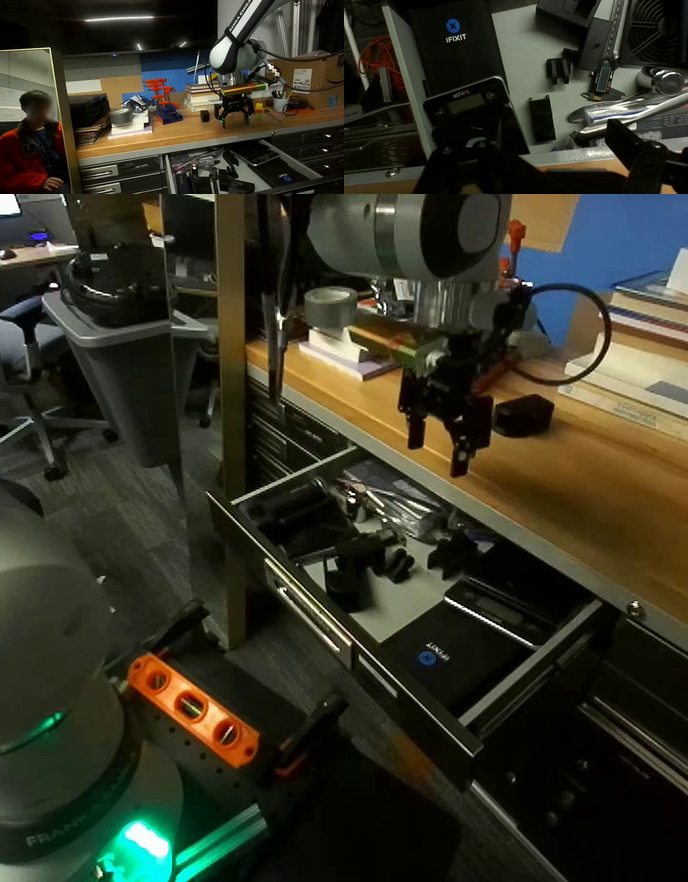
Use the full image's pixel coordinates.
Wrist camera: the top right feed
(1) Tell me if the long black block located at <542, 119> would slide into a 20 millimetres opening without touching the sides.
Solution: No
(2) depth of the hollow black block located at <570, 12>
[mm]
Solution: 287 millimetres
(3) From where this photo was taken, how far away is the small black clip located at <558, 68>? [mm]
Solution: 334 millimetres
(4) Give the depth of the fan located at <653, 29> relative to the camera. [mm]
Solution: 309 millimetres
